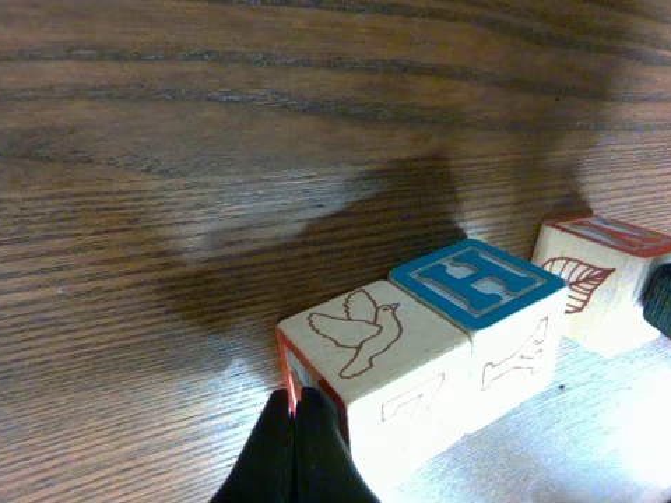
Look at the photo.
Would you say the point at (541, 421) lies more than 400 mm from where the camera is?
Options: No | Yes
No
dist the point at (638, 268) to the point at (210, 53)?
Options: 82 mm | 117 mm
117 mm
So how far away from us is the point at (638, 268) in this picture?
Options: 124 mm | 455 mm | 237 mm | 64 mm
124 mm
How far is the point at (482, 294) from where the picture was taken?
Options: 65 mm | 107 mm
107 mm
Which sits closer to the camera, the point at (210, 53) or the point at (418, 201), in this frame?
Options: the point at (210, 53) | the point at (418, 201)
the point at (210, 53)
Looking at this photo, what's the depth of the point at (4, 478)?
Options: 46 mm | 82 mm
82 mm
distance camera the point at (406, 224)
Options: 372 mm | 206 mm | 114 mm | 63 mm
114 mm
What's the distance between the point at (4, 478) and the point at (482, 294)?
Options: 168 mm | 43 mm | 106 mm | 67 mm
106 mm
